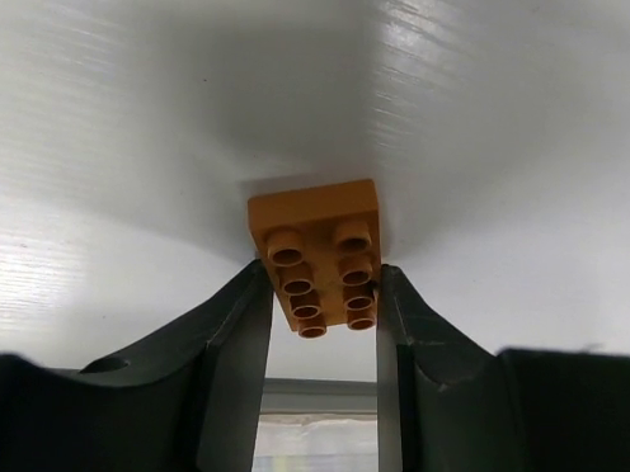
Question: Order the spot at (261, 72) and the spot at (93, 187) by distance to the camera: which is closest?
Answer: the spot at (261, 72)

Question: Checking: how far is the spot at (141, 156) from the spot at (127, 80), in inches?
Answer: approximately 0.8 in

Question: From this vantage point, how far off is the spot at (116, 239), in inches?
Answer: approximately 5.2 in

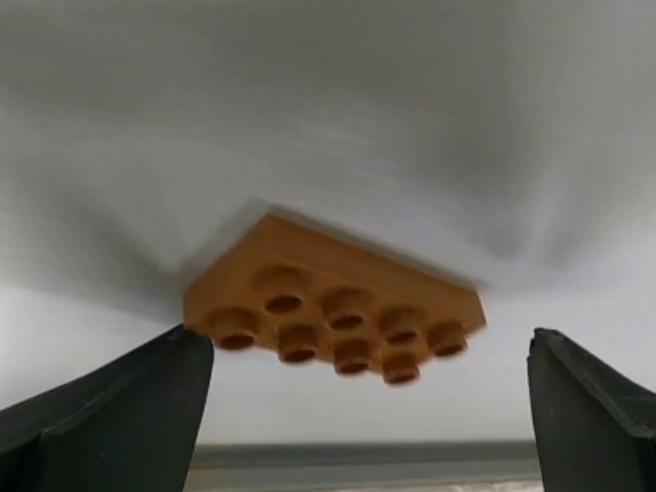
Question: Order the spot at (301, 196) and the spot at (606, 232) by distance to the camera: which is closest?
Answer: the spot at (301, 196)

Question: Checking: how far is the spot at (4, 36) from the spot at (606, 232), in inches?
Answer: approximately 4.8 in

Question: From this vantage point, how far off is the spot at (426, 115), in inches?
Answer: approximately 4.3 in

